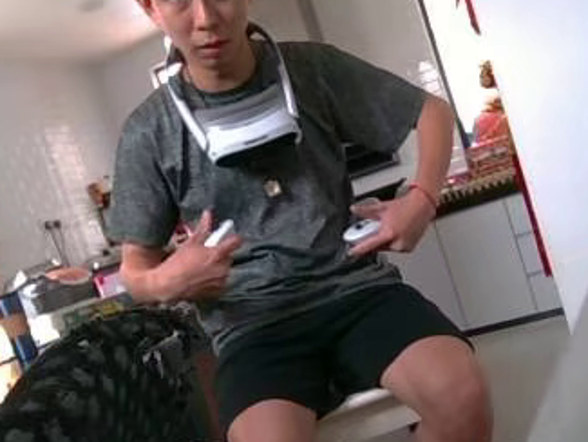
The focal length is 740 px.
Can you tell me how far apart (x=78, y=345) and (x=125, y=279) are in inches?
40.69

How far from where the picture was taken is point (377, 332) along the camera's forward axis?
1.04m

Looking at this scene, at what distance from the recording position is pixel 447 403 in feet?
3.23

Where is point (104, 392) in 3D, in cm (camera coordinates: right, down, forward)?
(-2.0, 1.8, 7.5)

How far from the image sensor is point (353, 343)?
1.04 meters

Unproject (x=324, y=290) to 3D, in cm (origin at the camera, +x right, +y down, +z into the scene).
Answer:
(4.6, 10.3, 106.3)

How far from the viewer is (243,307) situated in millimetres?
1069

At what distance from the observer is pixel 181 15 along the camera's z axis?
109.4 centimetres

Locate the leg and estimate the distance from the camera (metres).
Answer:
(445,401), 0.986 metres

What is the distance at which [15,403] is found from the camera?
0.248 ft

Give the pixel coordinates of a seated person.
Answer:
(281,236)

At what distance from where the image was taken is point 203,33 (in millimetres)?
1098

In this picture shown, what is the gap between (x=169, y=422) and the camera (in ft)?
0.28
